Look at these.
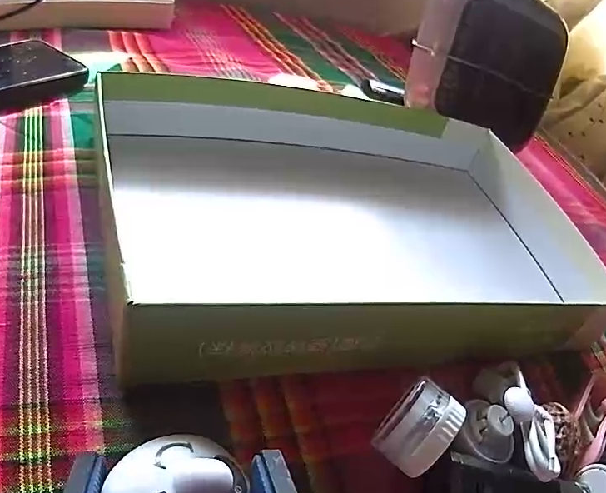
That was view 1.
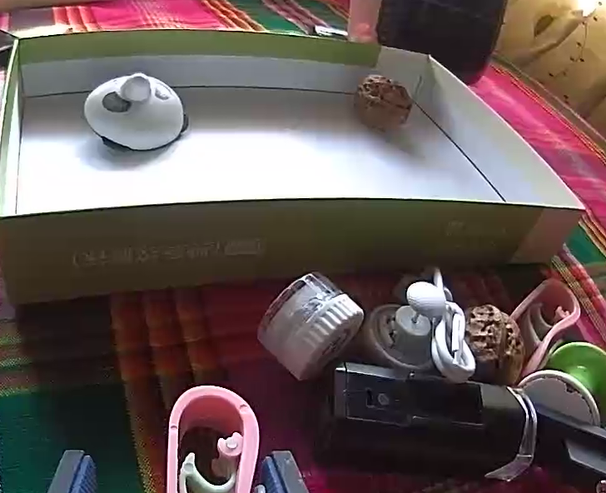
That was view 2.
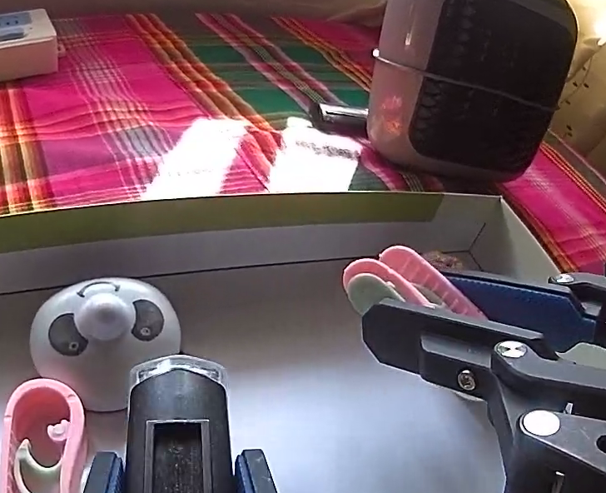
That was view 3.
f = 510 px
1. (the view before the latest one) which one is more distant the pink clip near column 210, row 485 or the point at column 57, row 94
The point at column 57, row 94 is further.
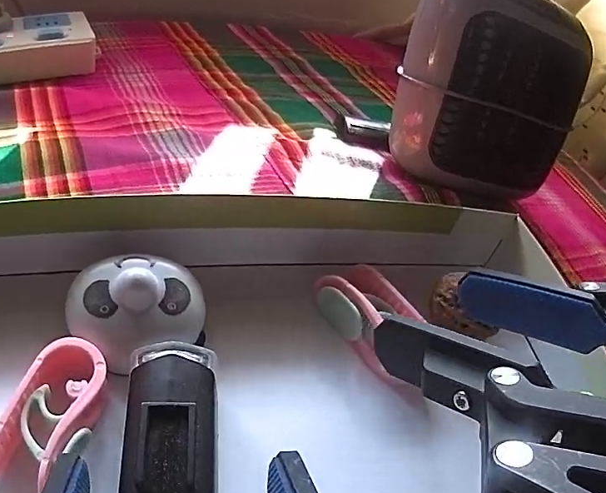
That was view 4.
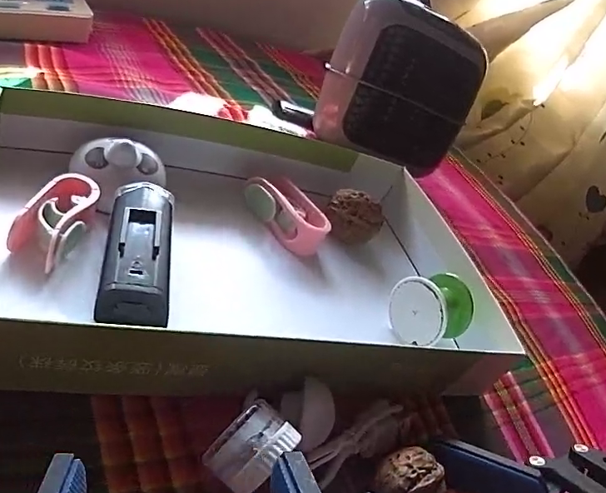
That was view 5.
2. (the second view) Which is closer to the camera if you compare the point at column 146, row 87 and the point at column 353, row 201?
That's the point at column 353, row 201.
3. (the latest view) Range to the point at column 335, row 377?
I'd say 184 mm.
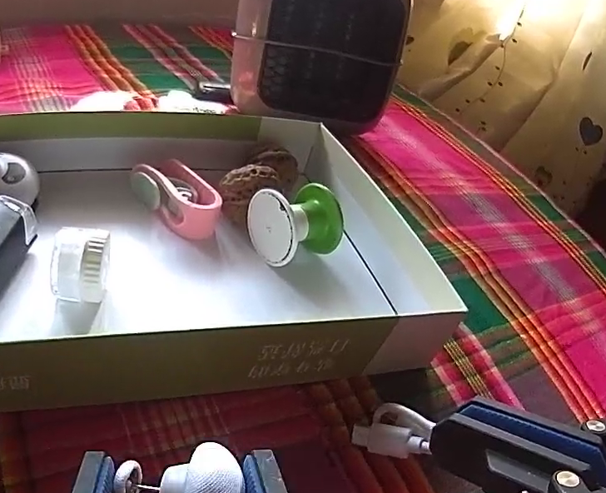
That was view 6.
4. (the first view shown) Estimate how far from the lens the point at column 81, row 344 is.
144 mm, roughly.
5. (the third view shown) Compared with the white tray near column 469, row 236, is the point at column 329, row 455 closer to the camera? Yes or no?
yes
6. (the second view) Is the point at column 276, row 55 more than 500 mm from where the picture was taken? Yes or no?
no
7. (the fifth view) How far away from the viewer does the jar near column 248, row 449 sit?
I'd say 135 mm.
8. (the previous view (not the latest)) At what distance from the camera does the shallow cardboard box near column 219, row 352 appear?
That's 150 mm.
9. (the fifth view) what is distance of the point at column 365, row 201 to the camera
276 mm from the camera.
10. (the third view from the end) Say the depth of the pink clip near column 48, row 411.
121 mm, roughly.
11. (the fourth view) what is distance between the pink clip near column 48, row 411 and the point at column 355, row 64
Looks like 403 mm.
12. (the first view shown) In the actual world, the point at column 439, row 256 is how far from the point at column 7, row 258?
Approximately 190 mm.
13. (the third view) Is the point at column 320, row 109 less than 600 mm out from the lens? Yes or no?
yes
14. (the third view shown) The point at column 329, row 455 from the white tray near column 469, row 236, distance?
Estimated: 130 mm.
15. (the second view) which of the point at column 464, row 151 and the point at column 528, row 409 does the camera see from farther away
The point at column 464, row 151 is more distant.
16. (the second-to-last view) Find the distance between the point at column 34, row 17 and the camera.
It's 336 mm away.
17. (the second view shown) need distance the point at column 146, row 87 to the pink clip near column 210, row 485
Somewhere around 166 mm.
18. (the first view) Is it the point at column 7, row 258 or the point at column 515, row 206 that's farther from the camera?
the point at column 515, row 206
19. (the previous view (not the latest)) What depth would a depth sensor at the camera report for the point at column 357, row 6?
I'd estimate 340 mm.
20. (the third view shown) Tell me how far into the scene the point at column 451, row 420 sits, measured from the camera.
I'd say 171 mm.
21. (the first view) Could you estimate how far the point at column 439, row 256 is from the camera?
245 mm.
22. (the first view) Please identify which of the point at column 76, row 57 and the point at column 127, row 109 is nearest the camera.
I'd say the point at column 127, row 109.
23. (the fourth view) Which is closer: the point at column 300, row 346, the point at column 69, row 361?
Should be the point at column 69, row 361.
